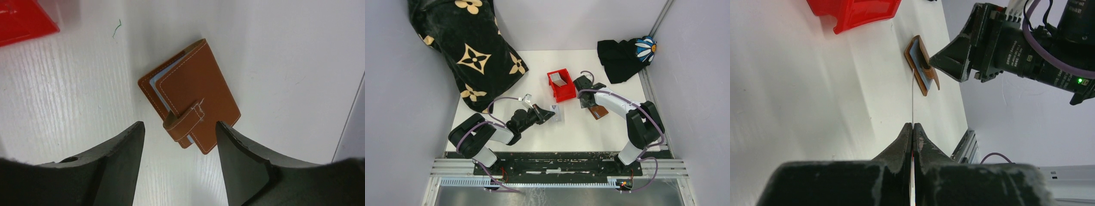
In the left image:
With the card holder located at 193,92 set to zero depth, the table located at 279,64 sits at 5 centimeters.
In camera coordinates, the surface at 187,10 has a depth of 18 centimeters.
Of the surface at 117,11 and the surface at 307,140, the one in front from the camera's view is the surface at 117,11.
The range from the camera to the surface at 96,95 is 18 centimeters.
The range from the camera to the surface at 149,60 is 18 centimeters.
The image puts the surface at 200,64 at a depth of 18 centimeters.
